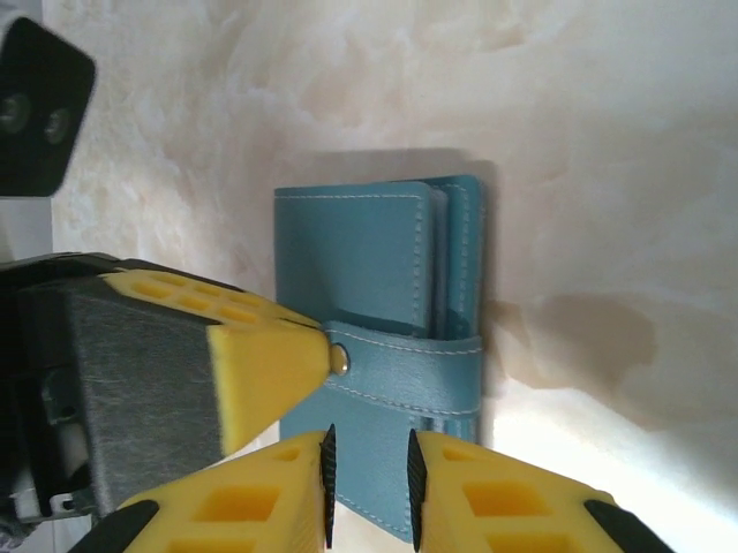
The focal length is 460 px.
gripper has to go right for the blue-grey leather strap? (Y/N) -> Y
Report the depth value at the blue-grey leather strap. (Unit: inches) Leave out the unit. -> 4.8
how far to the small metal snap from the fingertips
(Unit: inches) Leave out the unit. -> 1.8
